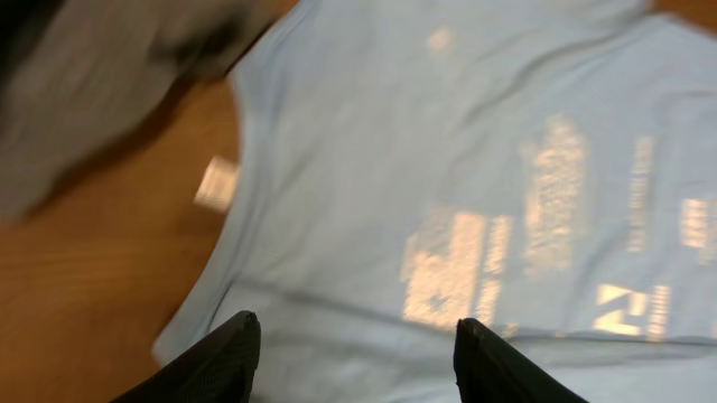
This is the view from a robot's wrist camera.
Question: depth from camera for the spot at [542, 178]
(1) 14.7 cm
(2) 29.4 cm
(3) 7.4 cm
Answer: 2

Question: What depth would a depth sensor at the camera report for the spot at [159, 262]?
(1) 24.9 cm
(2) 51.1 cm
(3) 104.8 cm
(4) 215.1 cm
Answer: 1

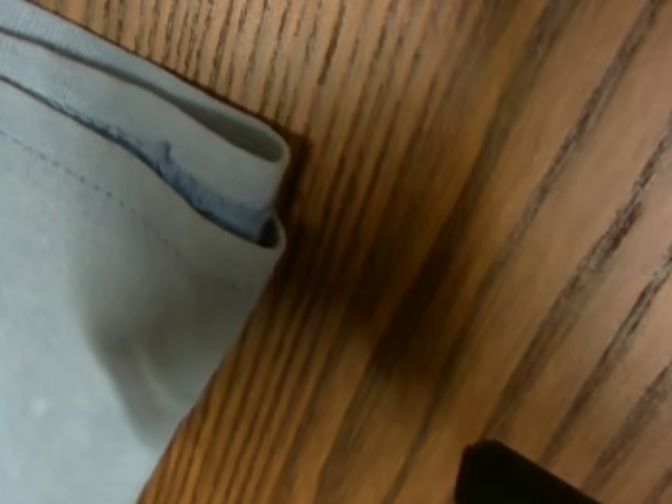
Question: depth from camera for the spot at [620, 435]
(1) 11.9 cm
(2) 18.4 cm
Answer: 1

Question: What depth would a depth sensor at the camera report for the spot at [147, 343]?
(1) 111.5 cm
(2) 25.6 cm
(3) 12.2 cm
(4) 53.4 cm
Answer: 3

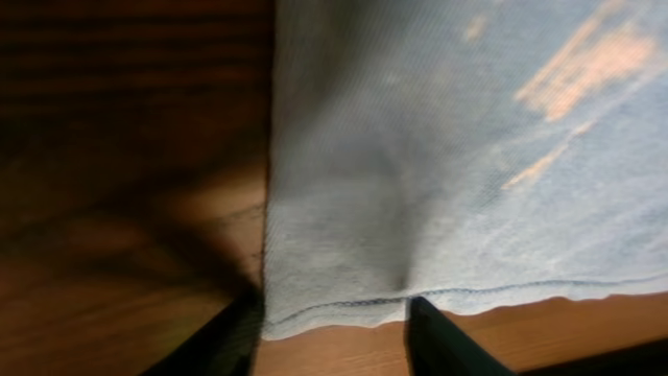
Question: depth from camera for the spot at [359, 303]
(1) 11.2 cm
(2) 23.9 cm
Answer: 1

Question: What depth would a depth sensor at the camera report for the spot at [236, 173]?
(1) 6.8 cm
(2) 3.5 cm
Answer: 1

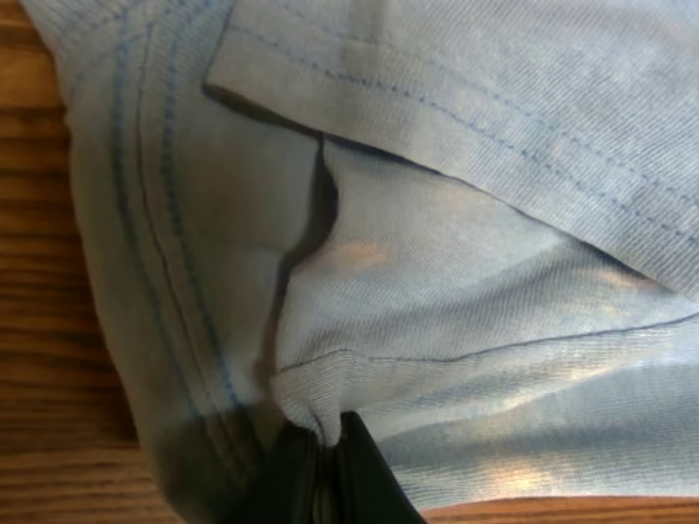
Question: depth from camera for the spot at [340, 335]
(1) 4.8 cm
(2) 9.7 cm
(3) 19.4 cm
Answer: 2

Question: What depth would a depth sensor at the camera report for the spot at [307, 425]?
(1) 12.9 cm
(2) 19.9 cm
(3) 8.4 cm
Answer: 3

